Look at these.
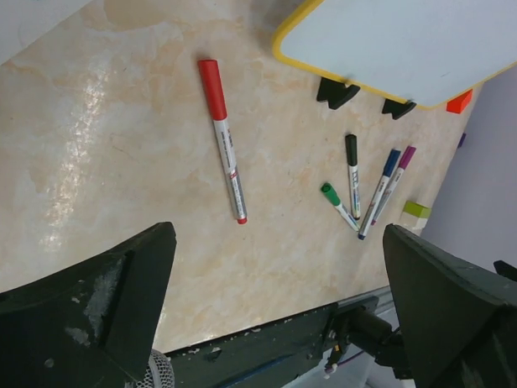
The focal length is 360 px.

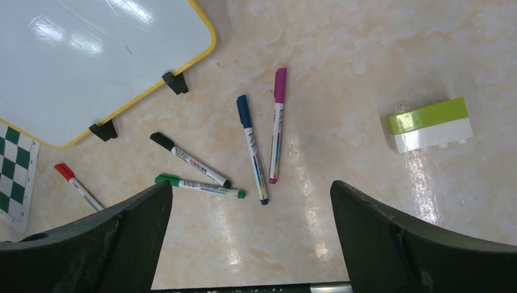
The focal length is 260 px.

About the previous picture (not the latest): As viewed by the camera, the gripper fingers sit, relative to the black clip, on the left.
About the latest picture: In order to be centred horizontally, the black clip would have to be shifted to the right.
